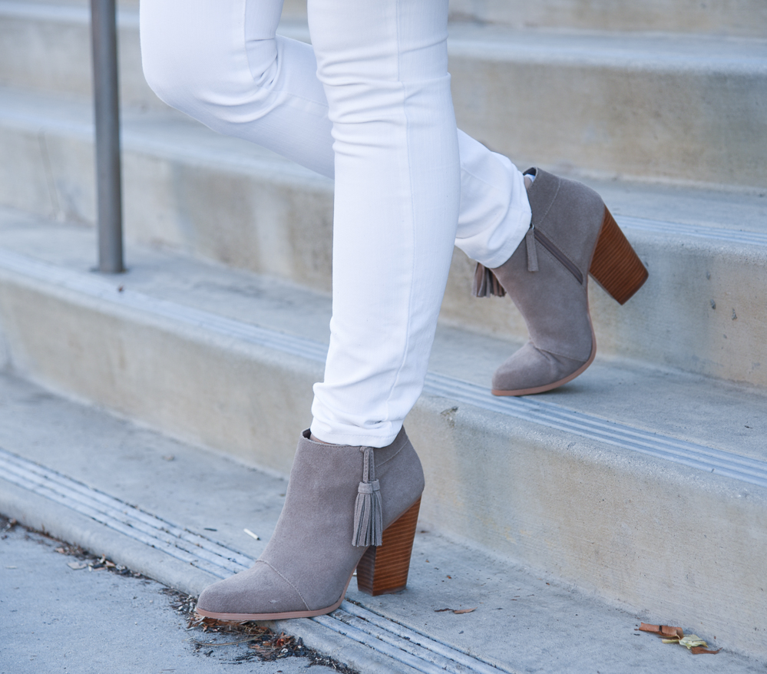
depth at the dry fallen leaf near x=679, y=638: 143cm
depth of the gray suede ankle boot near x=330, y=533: 144cm
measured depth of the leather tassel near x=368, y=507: 143cm
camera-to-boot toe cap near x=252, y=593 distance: 145cm
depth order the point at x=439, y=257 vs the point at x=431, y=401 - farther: The point at x=431, y=401
